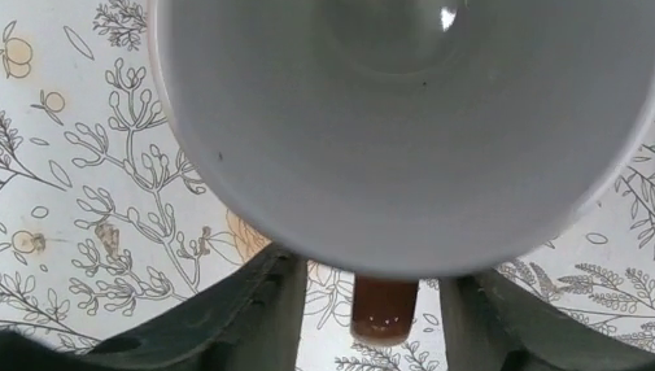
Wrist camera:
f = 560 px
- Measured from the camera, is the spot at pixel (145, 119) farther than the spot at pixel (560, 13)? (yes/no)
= yes
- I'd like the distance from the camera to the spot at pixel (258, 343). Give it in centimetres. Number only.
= 8.9
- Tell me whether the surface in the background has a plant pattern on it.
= Yes, the surface is printed with line drawings of plants.
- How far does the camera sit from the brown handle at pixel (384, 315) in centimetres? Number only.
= 12.9
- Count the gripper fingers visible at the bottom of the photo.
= Two fingers
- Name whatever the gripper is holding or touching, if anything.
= A white cup or bowl with a brown handle
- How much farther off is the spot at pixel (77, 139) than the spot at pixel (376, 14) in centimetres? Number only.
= 6.1
